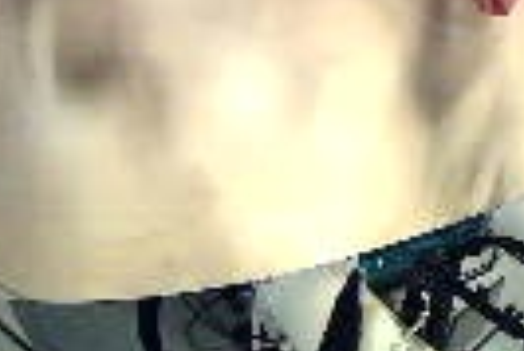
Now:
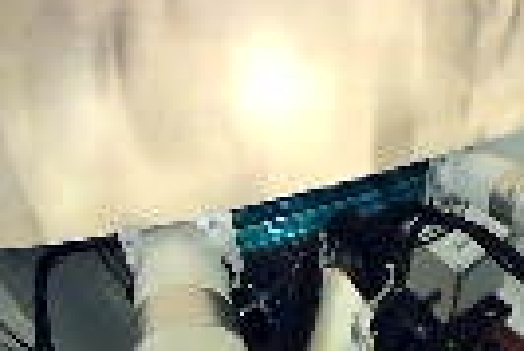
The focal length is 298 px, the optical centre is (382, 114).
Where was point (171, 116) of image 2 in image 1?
[370, 157]
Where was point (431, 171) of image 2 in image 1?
[484, 217]
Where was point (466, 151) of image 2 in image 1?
[514, 201]
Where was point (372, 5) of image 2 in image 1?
[499, 82]
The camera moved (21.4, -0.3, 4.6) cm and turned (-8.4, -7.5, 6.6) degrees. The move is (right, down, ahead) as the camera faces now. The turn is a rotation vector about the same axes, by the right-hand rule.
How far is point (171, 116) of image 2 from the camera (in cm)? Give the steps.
In image 1: (370, 157)
Lens distortion: too large to triangulate
Estimated depth ≈ 22.9 cm
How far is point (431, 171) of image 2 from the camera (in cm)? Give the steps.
In image 1: (484, 217)
Lens distortion: too large to triangulate
Estimated depth ≈ 51.4 cm
